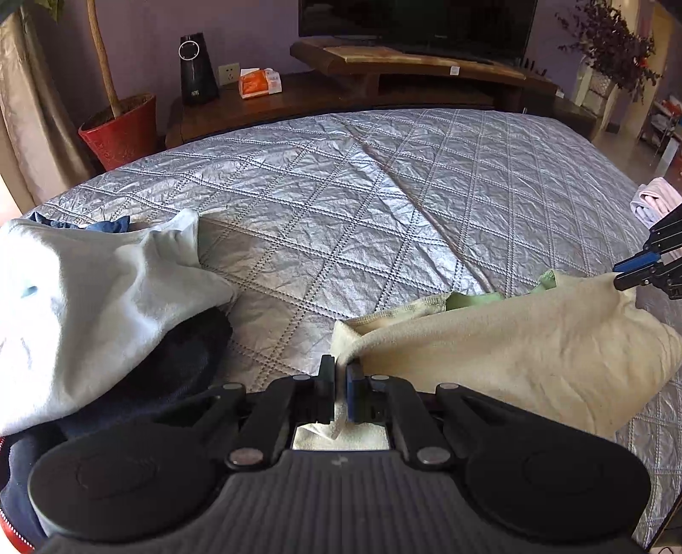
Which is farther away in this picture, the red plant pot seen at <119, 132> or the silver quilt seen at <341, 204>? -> the red plant pot
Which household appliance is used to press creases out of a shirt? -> A clothes iron
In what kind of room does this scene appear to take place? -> A living room
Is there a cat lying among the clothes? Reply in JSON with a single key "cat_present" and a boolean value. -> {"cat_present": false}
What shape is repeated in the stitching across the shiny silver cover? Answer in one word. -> Diamonds
